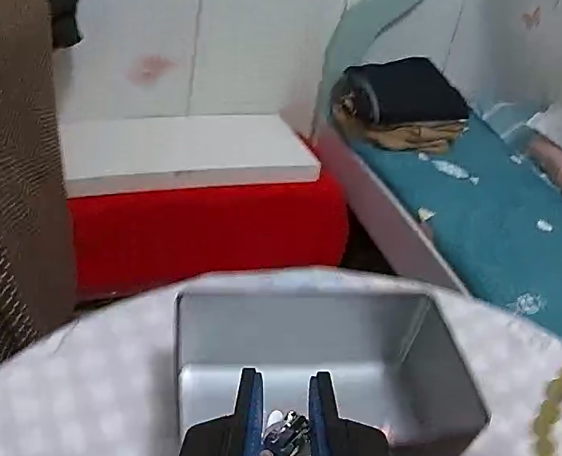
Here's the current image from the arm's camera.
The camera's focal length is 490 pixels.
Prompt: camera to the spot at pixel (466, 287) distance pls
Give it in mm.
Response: 871 millimeters.

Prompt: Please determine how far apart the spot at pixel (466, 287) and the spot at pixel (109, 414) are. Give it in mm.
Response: 765 millimeters.

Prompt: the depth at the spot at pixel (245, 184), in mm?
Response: 1131 millimeters.

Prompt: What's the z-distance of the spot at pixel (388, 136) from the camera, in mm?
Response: 1208 millimeters.

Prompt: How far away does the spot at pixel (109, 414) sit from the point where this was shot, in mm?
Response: 248 millimeters.

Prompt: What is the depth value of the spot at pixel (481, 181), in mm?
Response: 1179 millimeters.

